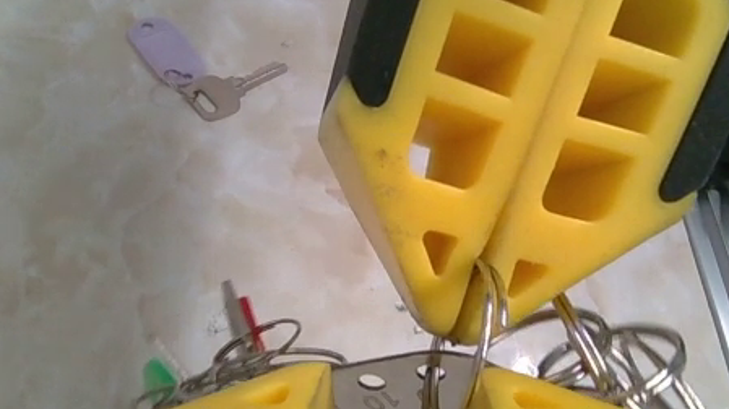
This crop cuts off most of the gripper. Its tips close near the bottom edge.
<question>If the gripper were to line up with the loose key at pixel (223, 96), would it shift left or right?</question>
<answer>left</answer>
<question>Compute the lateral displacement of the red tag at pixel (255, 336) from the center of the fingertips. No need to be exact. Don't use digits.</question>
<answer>left by two inches</answer>
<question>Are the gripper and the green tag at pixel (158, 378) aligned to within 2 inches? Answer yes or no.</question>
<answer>no</answer>
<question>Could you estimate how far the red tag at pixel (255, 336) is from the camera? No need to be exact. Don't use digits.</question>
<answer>nine inches</answer>
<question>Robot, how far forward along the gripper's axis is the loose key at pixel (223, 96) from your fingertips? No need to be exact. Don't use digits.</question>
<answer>nine inches</answer>
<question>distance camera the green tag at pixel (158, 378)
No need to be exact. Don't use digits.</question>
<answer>nine inches</answer>
